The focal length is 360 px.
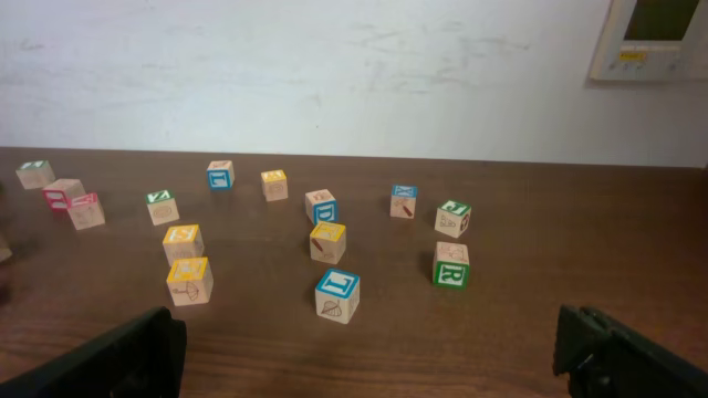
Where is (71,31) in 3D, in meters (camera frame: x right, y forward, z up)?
(-0.437, 0.556, 0.260)

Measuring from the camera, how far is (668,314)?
1.065ft

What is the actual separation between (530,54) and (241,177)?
19.51 inches

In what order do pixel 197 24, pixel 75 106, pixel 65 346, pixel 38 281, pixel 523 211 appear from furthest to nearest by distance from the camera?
pixel 75 106, pixel 197 24, pixel 523 211, pixel 38 281, pixel 65 346

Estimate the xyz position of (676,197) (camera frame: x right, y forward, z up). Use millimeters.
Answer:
(477, 520, 0)

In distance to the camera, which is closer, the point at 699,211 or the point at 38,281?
the point at 38,281

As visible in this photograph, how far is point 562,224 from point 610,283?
0.107m

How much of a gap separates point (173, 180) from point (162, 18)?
24.8 cm

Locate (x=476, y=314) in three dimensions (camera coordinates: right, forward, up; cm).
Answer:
(11.3, 32.2, -10.5)

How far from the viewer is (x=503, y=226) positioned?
0.448m

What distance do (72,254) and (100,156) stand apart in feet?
1.008

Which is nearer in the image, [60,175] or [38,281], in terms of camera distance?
[38,281]

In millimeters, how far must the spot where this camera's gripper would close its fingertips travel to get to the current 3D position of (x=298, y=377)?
204

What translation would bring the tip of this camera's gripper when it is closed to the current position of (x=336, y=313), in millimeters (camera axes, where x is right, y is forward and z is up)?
(-12, 214, -65)

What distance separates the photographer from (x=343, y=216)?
0.464 meters

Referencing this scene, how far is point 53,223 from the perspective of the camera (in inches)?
17.39

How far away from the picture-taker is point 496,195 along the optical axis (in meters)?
0.518

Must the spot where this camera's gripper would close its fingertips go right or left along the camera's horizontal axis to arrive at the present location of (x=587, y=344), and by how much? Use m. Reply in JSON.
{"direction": "right", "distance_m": 0.050}

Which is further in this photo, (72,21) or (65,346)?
(72,21)

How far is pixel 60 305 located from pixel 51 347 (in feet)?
0.167

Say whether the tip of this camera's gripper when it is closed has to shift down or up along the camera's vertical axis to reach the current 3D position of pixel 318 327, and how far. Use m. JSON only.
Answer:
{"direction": "down", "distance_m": 0.077}

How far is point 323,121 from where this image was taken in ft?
2.006

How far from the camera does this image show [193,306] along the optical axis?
0.327 m

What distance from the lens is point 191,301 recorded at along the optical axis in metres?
0.327

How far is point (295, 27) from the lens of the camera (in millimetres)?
542

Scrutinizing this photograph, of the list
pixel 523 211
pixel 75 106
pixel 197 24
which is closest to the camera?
pixel 523 211

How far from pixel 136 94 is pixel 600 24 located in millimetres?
752
